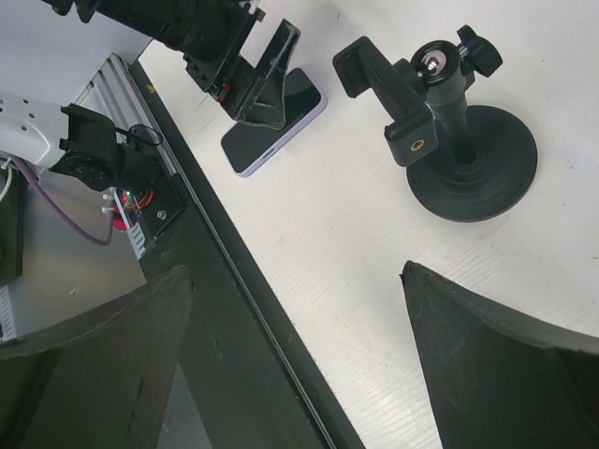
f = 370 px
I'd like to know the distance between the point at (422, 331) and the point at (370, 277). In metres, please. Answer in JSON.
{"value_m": 0.249}
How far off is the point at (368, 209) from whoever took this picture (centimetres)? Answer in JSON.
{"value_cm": 38.9}
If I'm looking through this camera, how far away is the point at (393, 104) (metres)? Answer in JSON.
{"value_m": 0.189}
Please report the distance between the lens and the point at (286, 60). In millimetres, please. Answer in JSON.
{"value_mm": 338}
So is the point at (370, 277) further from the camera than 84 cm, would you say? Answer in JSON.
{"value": false}
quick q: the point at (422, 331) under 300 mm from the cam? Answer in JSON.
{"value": true}
